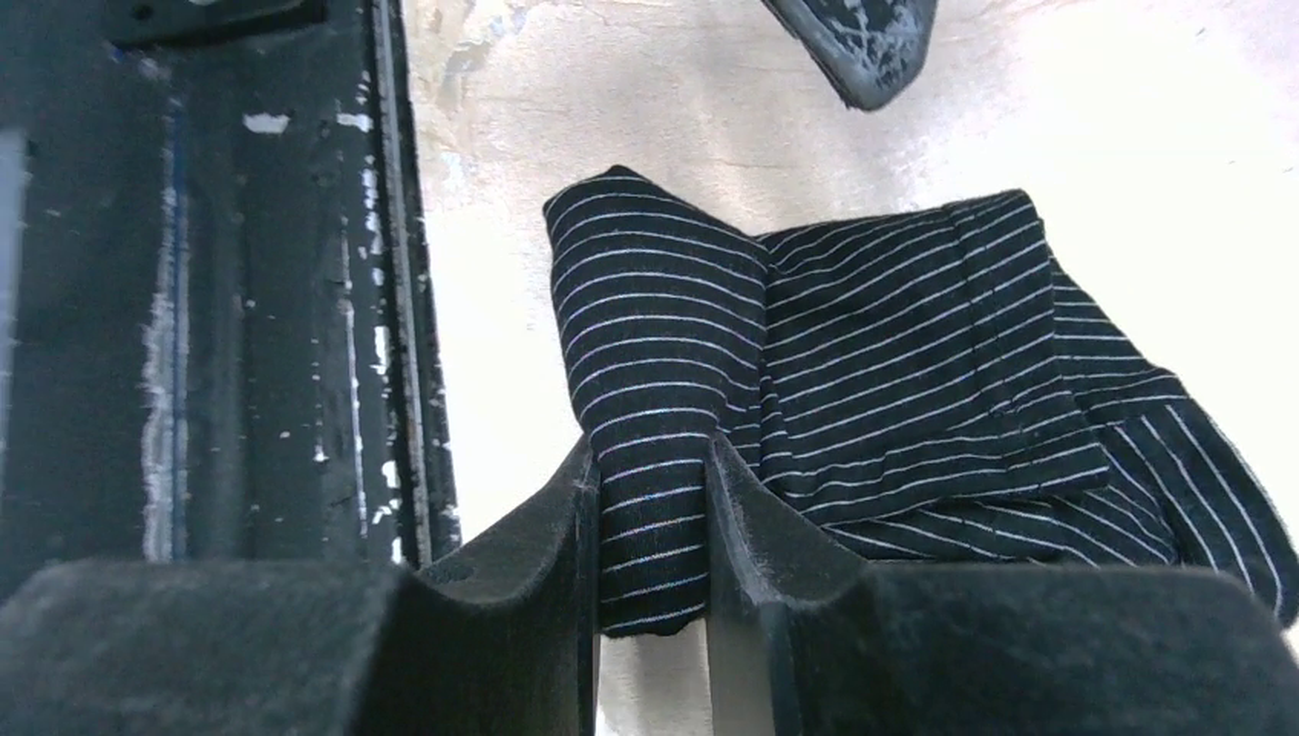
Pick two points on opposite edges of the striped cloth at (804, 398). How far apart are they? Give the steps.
True size ≈ 12.9 cm
Edge pixels: (573, 402), (1186, 392)
Apparent size = sqrt((1186 - 573)^2 + (402 - 392)^2) = 613 px
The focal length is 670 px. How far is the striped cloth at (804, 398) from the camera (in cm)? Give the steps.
Depth = focal length * true size / apparent size = 670 * 12.9 / 613 = 14.1 cm
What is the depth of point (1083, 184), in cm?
17.9
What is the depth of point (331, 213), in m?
0.196
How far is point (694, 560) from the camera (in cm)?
13.1
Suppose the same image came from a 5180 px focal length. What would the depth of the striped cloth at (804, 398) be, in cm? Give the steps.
Depth = focal length * true size / apparent size = 5180 * 12.9 / 613 = 109.0 cm
